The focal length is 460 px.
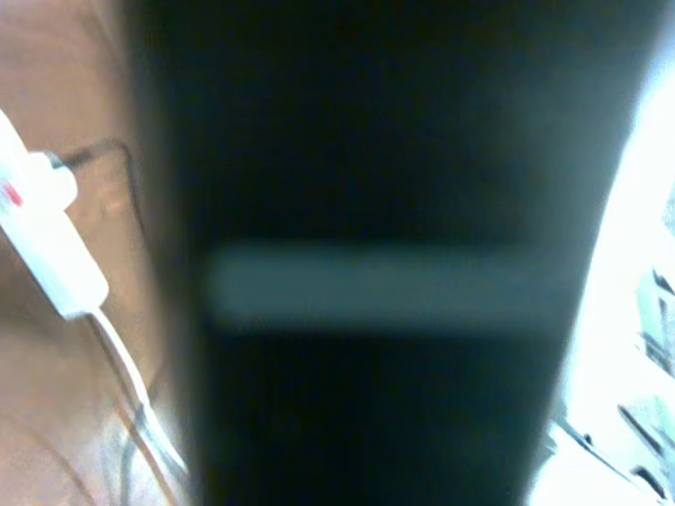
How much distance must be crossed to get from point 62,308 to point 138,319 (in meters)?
0.13

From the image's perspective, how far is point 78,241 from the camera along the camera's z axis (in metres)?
0.46

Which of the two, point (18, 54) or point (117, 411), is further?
point (18, 54)

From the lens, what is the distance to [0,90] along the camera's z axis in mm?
459

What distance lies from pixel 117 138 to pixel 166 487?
0.48 m

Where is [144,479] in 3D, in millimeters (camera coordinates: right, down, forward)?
(-202, 237, 468)

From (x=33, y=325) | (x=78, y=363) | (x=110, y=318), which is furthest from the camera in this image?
(x=110, y=318)

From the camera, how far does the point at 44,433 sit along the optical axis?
14.64 inches

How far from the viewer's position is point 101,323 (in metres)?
0.48

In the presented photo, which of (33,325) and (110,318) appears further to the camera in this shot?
(110,318)

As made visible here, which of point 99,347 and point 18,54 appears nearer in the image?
point 99,347

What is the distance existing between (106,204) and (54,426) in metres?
0.29

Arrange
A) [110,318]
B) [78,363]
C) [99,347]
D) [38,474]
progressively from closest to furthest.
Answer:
[38,474], [78,363], [99,347], [110,318]

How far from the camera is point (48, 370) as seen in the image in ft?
1.31

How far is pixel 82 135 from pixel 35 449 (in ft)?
1.28

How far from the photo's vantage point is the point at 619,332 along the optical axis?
3542 millimetres

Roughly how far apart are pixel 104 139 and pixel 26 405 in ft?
1.30

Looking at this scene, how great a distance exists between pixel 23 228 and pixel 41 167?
5.8 centimetres

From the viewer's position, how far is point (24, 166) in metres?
0.39

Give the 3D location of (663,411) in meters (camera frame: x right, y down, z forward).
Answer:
(2.520, 1.226, 3.555)

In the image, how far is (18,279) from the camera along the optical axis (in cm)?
40.0

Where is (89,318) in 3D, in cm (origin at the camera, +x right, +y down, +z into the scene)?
(-26.2, 6.9, 47.3)

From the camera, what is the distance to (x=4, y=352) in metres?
0.36
